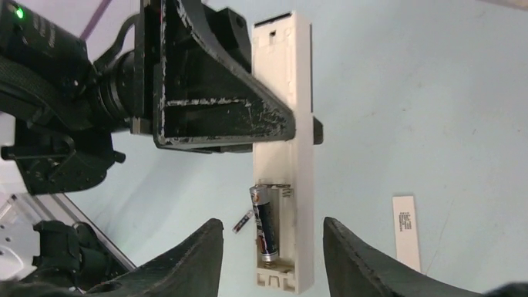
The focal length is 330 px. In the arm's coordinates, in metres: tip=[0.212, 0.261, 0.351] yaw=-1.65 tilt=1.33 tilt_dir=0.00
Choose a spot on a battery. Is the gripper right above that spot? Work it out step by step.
Battery: pixel (260, 198)
Going straight down, the gripper lands at: (289, 241)
Gap right in the image ≈ -0.013 m
Gap up in the image ≈ 0.021 m
Image right, in the arm's axes = (cos(yaw), sin(yaw)) = (cos(-1.65), sin(-1.65)) = (-0.079, -0.997)
Image up, in the arm's axes = (-sin(yaw), cos(yaw)) = (0.997, -0.079)
Move = gap right * image right + gap up * image up = -0.013 * (-0.079, -0.997) + 0.021 * (0.997, -0.079) = (0.022, 0.011) m
Target = tip + move = (0.212, 0.261) + (0.022, 0.011) = (0.234, 0.272) m
Length of the move = sqrt(0.022^2 + 0.011^2) = 0.025 m
Lined up (within 0.02 m)? 0.025 >= 0.02, so no
